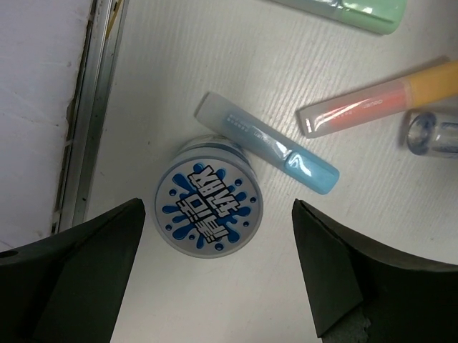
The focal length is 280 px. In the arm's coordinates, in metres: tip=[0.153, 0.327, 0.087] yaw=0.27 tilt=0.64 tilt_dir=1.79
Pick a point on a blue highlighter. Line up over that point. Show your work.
Blue highlighter: pixel (222, 116)
Going straight down, the gripper lands at: (217, 202)
Offset right in the image ≈ 0.003 m
Offset up in the image ≈ 0.045 m
Image right, in the arm's axes = (cos(yaw), sin(yaw)) = (cos(0.27), sin(0.27)) = (0.964, 0.267)
Image up, in the arm's axes = (-sin(yaw), cos(yaw)) = (-0.267, 0.964)
Move = offset right · image right + offset up · image up = 0.003 · (0.964, 0.267) + 0.045 · (-0.267, 0.964) = (-0.009, 0.044) m
Goal = tip + move = (0.153, 0.327) + (-0.009, 0.044) = (0.144, 0.371) m
Length of the move = √((-0.009)² + 0.044²) = 0.045 m
Lined up before the move (within 0.02 m)? 0.045 ≥ 0.02, so no
